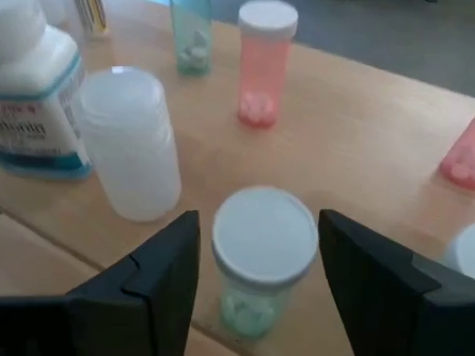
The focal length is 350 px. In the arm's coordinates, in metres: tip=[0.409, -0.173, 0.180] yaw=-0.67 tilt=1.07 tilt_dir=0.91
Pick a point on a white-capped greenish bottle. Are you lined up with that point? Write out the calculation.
White-capped greenish bottle: at (265, 260)
Where the gripper would land if it went straight down: (265, 223)
Offset right in the image ≈ -0.002 m
Offset up in the image ≈ -0.021 m
Image right, in the arm's axes = (cos(yaw), sin(yaw)) = (cos(-0.67), sin(-0.67)) = (0.784, -0.621)
Image up, in the arm's axes = (-sin(yaw), cos(yaw)) = (0.621, 0.784)
Move = offset right × image right + offset up × image up = -0.002 × (0.784, -0.621) + (-0.021) × (0.621, 0.784) = (-0.015, -0.015) m
Target = tip + move = (0.409, -0.173) + (-0.015, -0.015) = (0.394, -0.188) m
Distance to move = √((-0.015)² + (-0.015)²) = 0.021 m
Lined up (within 0.02 m)? 0.021 ≥ 0.02, so no
